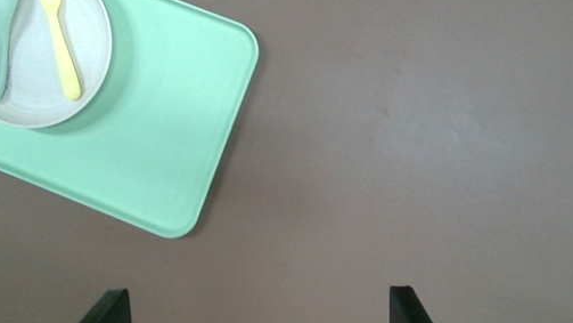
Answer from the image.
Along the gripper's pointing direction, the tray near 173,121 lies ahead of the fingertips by thirty-six centimetres.
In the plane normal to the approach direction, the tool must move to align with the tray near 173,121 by twelve centimetres left and three centimetres up.
